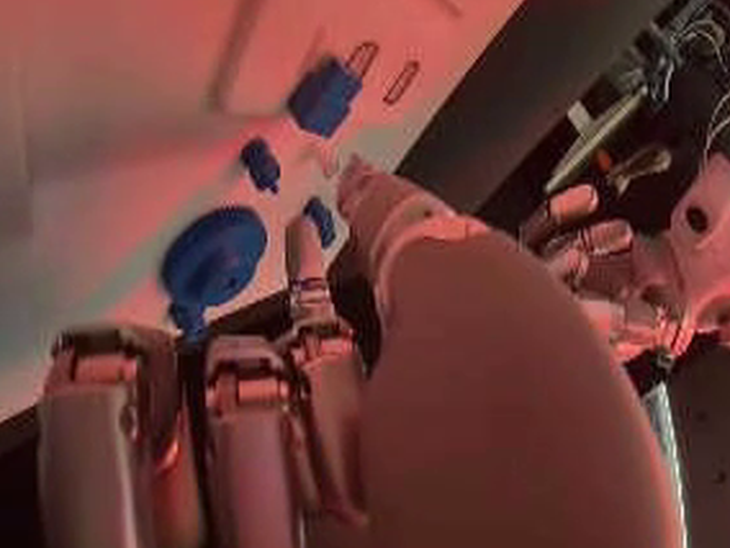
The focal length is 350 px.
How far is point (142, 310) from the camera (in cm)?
16.6
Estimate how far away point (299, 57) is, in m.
0.11
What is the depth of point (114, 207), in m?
0.11
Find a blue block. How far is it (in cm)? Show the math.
Pixel: (322, 99)
Edge pixels: (304, 127), (345, 65)
Apparent span = sqrt((345 - 304)**2 + (127 - 65)**2) = 74 px
Real span ~ 2.6 cm
Depth = focal length * real span / apparent span = 350 * 2.6 / 74 = 12.3 cm
